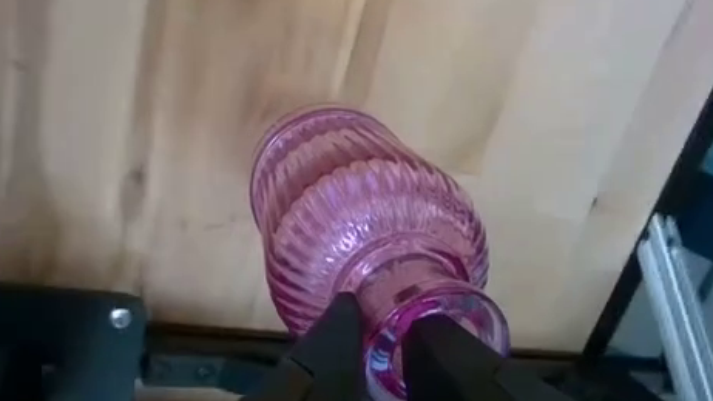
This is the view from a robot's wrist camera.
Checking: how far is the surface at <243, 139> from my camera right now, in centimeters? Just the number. 22.7
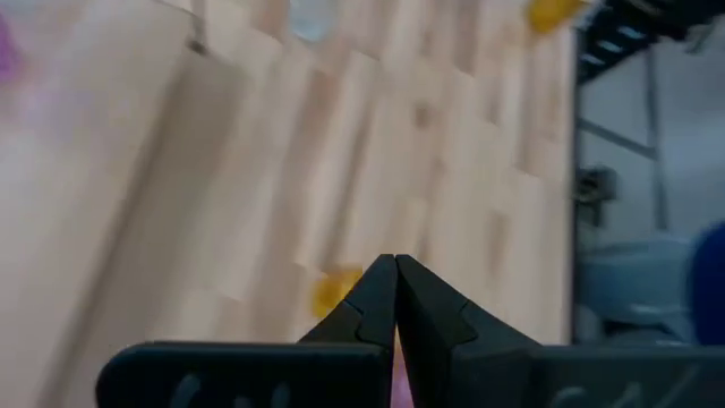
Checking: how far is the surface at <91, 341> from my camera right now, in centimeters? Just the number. 30.2
